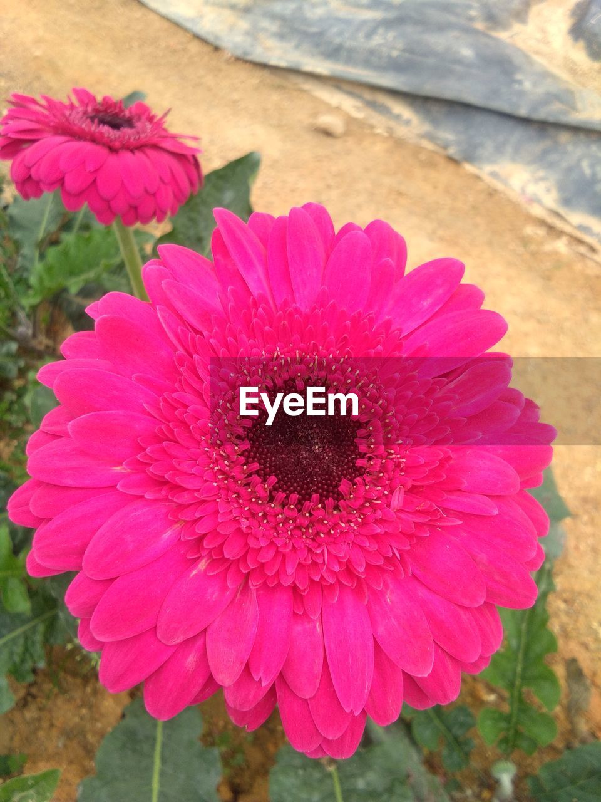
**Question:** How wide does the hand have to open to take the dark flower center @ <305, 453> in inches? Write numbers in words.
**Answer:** One inch.

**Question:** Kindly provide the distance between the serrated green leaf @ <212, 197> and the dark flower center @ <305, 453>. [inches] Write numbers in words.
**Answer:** Five inches.

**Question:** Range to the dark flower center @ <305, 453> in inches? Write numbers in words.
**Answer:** Seven inches.

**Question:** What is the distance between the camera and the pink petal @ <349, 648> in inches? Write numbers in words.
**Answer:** Six inches.

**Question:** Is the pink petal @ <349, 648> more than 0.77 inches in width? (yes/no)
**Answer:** No.

